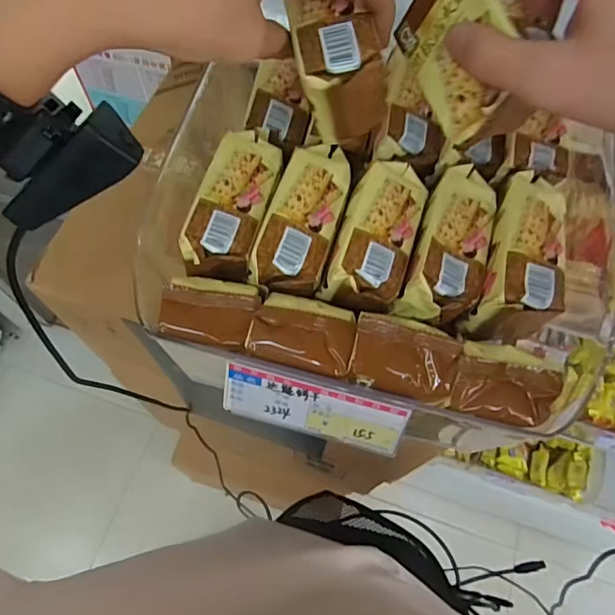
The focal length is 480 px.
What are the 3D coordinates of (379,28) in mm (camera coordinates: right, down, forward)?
(37, -146, 258)

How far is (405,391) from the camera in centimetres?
26.9

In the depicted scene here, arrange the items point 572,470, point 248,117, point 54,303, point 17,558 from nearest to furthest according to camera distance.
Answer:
point 248,117
point 54,303
point 572,470
point 17,558

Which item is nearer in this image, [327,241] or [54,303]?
[327,241]

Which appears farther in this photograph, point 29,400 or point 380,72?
point 29,400

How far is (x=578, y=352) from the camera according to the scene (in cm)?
91.4

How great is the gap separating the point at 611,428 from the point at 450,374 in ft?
2.58

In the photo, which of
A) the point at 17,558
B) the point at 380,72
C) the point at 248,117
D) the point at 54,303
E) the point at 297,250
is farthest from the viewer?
the point at 17,558

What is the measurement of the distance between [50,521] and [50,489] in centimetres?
9.8

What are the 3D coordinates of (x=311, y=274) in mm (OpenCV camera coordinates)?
(2, -20, 291)

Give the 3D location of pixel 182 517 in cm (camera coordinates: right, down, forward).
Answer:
(-41.6, 68.9, 155.9)

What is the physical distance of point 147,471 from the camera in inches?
61.72

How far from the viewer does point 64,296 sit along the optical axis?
447mm

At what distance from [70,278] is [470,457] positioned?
0.99 m

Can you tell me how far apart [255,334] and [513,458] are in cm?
100.2

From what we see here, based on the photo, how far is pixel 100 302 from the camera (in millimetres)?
479

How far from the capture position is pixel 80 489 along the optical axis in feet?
5.02

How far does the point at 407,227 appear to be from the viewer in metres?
0.30

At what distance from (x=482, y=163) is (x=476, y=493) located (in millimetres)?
1429

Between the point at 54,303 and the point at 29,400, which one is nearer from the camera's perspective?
the point at 54,303

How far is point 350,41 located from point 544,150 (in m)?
0.15

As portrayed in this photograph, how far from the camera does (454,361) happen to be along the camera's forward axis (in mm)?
269

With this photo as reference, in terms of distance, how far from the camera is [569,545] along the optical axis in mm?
1361
